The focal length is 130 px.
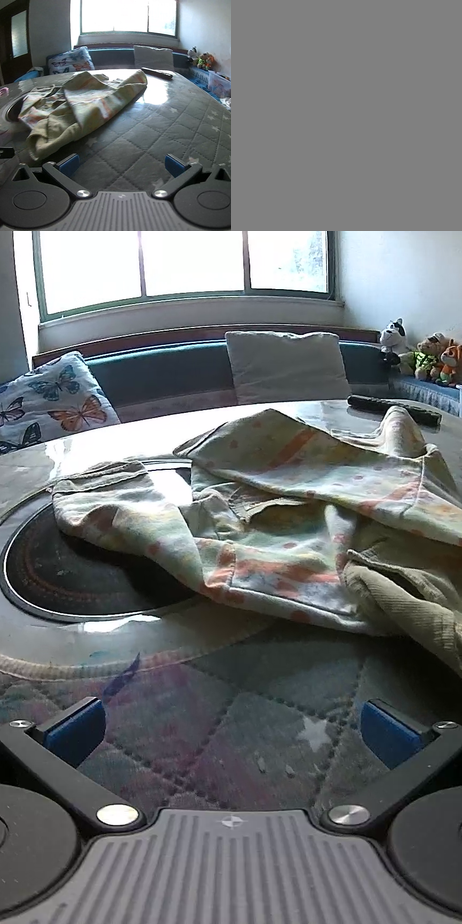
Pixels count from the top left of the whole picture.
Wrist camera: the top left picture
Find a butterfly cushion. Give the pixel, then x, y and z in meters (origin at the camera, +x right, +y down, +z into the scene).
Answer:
(72, 61), at (-0.590, -0.736, 1.617)

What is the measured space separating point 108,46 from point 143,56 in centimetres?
73.5

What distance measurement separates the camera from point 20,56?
192.5 centimetres

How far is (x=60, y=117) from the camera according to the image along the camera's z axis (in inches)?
10.07

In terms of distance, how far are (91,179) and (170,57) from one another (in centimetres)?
200.9

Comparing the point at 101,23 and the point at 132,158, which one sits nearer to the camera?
the point at 132,158

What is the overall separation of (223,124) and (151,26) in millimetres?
2824

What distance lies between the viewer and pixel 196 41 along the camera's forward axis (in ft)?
5.594

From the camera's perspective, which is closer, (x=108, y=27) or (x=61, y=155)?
(x=61, y=155)

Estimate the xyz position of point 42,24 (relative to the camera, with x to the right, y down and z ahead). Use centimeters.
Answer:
(-123.4, -153.8, 152.9)

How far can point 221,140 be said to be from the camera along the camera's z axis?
0.653 ft

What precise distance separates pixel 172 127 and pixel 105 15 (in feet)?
9.378

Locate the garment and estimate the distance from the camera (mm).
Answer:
[83,104], 256 mm

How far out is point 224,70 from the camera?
1.202 metres

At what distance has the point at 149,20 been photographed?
218.6cm

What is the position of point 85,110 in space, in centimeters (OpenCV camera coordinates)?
(-5.3, -1.0, 23.3)

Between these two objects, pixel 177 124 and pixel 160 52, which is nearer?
pixel 177 124

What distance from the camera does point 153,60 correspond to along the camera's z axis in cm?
172.8

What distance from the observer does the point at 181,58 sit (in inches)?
69.46
